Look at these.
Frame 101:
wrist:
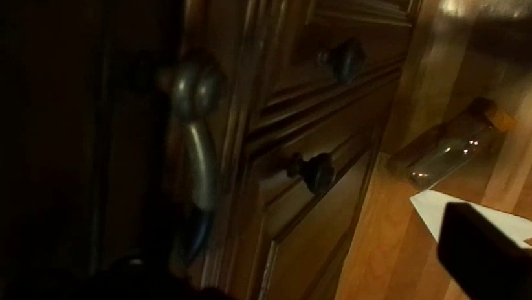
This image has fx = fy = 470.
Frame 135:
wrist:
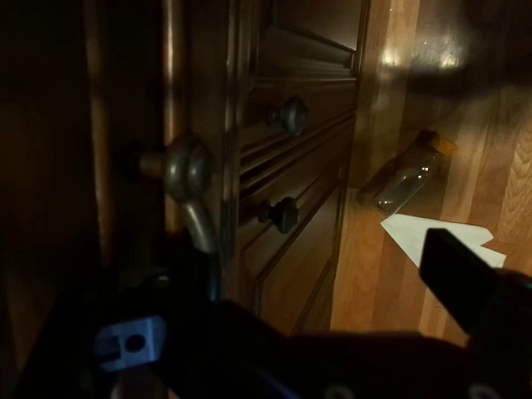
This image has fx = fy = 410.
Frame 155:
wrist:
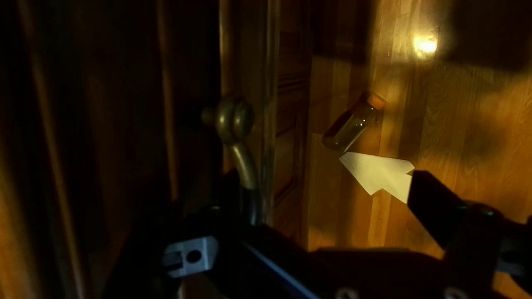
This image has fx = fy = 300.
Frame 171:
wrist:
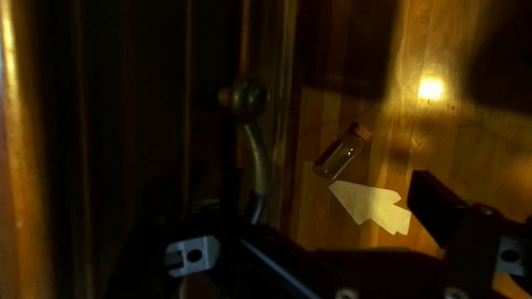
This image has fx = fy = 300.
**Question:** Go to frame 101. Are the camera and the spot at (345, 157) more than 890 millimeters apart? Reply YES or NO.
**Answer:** NO

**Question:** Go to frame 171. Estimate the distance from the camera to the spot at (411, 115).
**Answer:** about 833 millimeters

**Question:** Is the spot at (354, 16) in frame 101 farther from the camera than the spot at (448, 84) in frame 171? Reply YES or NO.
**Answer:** NO

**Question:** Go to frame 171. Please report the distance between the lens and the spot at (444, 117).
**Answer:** about 797 millimeters

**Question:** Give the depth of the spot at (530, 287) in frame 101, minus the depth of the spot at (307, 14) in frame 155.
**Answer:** -607 millimeters

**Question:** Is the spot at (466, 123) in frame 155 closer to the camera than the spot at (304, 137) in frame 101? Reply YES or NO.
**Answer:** NO

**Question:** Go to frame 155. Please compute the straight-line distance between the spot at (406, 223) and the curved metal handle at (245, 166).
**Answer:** about 912 millimeters

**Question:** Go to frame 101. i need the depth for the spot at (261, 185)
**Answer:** about 288 millimeters

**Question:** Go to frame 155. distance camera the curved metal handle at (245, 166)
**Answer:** about 138 millimeters

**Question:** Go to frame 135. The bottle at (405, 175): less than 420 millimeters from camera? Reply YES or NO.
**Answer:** NO

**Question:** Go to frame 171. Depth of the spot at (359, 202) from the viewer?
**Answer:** about 930 millimeters

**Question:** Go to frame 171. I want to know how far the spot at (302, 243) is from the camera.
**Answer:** about 1047 millimeters

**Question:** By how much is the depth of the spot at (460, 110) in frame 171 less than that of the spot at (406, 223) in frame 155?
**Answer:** 138 millimeters

